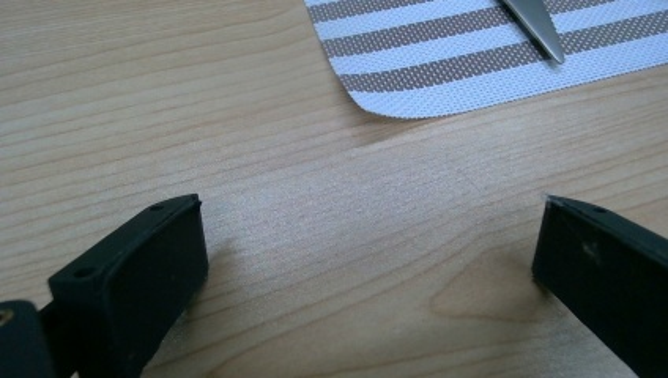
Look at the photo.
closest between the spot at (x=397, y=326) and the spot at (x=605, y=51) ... the spot at (x=397, y=326)
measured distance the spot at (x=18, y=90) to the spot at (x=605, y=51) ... 22.9 centimeters
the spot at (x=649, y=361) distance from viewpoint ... 5.9 centimeters
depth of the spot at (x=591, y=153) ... 11.6 centimeters
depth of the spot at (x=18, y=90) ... 12.7 centimeters
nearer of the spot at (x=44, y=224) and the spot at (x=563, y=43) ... the spot at (x=44, y=224)
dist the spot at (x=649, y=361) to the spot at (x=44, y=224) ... 15.2 centimeters
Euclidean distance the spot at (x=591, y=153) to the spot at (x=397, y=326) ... 9.0 centimeters
